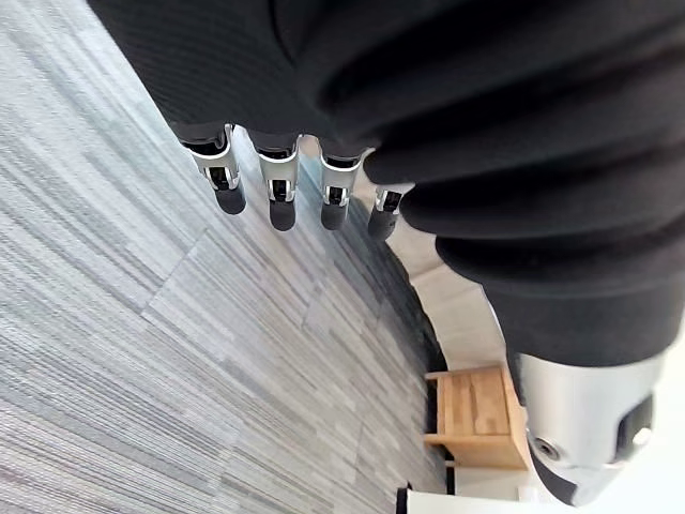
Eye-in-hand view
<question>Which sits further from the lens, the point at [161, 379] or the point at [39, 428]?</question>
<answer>the point at [161, 379]</answer>
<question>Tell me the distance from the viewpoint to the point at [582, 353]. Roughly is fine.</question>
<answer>10 centimetres</answer>
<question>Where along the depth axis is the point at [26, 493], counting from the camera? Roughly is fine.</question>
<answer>48 centimetres</answer>
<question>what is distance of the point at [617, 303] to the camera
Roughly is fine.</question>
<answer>7 centimetres</answer>
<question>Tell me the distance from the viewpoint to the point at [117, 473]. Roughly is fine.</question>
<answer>59 centimetres</answer>
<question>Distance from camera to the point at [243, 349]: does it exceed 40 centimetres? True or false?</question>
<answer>true</answer>
